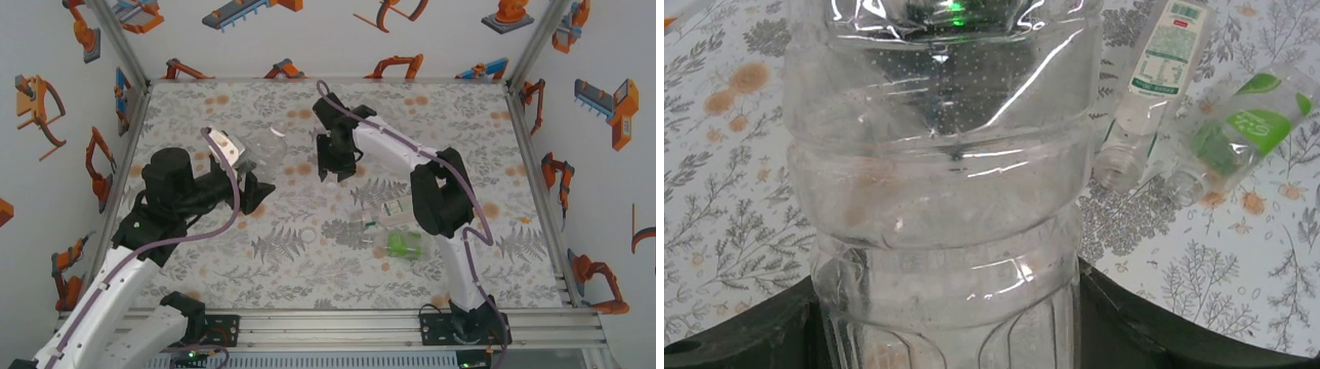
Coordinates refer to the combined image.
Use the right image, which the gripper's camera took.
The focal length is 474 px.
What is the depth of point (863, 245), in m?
0.102
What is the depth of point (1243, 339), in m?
0.376
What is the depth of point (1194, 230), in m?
0.415
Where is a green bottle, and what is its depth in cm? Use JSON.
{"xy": [1242, 128], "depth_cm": 38.9}
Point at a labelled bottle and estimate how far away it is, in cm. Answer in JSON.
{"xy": [1159, 61], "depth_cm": 41.9}
